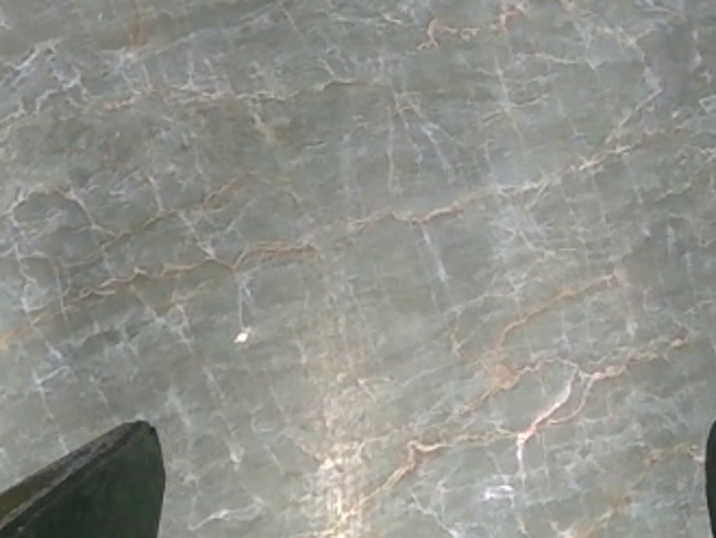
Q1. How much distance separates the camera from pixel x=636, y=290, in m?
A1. ~0.40 m.

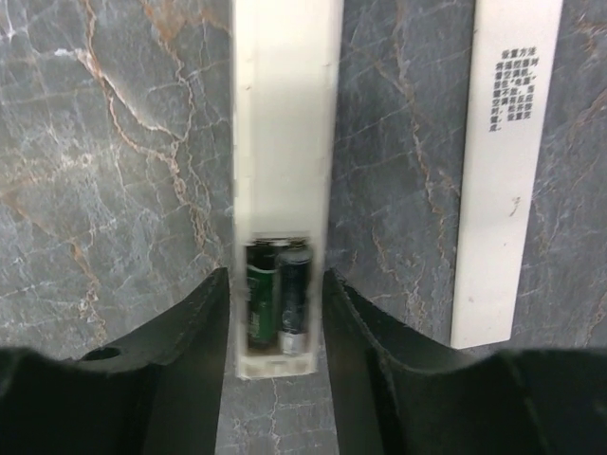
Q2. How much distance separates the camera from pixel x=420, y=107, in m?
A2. ~0.15 m.

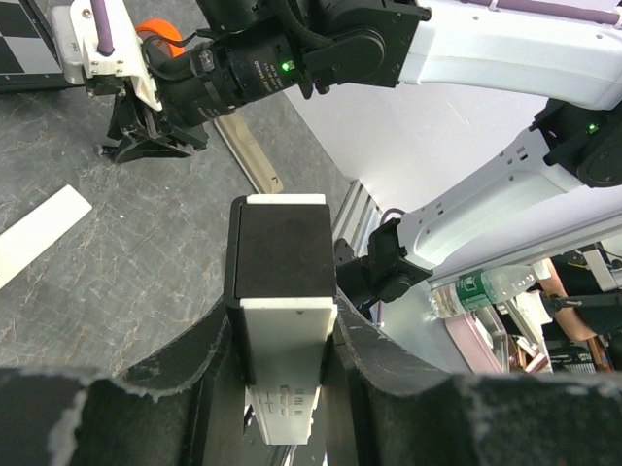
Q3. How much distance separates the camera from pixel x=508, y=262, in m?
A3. ~0.82 m.

